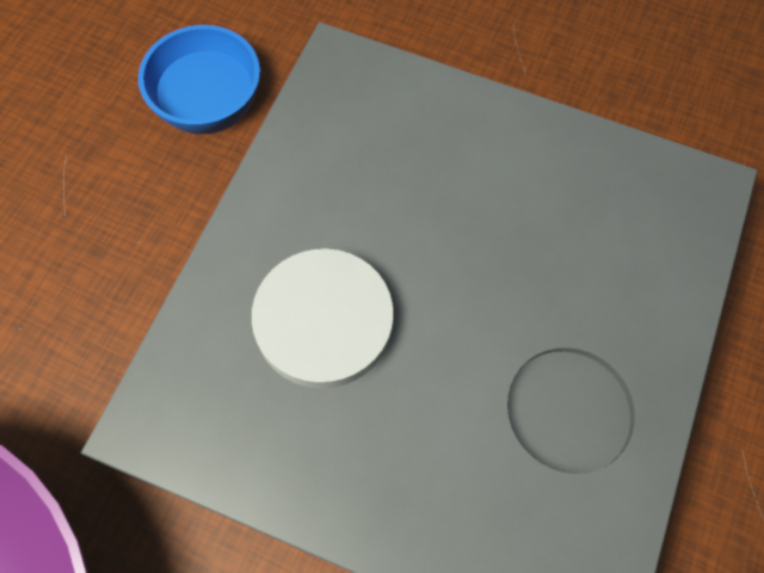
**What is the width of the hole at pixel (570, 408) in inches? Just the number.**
1.9

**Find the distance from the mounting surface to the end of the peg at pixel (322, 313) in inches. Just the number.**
0.4

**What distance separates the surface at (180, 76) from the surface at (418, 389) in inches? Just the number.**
8.0

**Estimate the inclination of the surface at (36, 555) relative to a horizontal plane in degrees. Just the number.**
42

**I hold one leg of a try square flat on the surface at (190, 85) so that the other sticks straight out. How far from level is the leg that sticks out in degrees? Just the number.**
90

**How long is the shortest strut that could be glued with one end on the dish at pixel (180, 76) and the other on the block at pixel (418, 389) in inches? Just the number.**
0.7

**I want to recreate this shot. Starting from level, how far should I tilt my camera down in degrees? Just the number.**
68

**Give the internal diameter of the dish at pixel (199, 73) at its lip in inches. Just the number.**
2.1

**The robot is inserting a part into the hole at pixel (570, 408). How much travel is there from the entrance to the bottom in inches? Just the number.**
0.2

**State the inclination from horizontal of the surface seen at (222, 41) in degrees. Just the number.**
75

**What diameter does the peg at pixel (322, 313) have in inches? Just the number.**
2.1

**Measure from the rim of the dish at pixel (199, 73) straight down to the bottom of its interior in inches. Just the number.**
0.5

